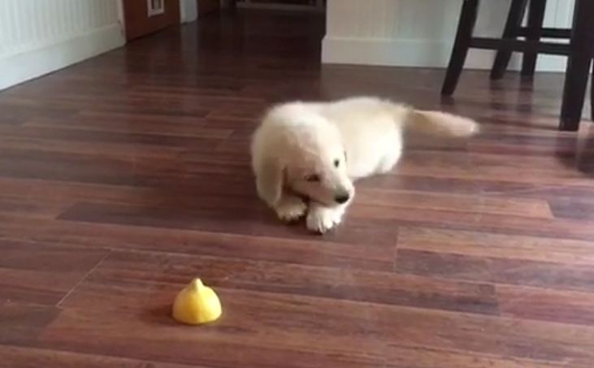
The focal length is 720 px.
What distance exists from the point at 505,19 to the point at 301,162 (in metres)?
2.07

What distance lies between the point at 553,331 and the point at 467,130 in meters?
1.06

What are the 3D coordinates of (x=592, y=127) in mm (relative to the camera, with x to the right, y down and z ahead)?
(917, -176, 2229)

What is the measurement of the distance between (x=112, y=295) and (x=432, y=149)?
1076mm

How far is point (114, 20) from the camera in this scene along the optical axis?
3596mm

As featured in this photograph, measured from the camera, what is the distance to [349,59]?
10.8 feet

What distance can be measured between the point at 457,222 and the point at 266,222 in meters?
0.39

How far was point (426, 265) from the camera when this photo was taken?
4.15 feet

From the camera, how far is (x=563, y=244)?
136cm

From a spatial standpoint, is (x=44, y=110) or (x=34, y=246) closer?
(x=34, y=246)

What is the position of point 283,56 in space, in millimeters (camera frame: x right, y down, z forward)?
(-66, -607, 3420)

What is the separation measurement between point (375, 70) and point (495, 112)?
0.88 m

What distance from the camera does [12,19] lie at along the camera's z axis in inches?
107

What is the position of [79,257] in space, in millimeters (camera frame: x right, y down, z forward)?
(-387, 131, 1275)

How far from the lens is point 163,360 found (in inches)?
38.5

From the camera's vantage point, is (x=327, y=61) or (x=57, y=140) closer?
(x=57, y=140)

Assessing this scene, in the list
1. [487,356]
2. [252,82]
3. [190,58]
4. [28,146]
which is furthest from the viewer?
[190,58]

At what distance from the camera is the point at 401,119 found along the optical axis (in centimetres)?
182

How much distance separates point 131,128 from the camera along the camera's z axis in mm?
2123

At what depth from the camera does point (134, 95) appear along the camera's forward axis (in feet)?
8.36

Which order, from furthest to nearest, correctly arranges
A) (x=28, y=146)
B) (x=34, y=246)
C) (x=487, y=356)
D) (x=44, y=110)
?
(x=44, y=110)
(x=28, y=146)
(x=34, y=246)
(x=487, y=356)

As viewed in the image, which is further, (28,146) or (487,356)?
(28,146)

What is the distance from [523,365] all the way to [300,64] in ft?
7.82
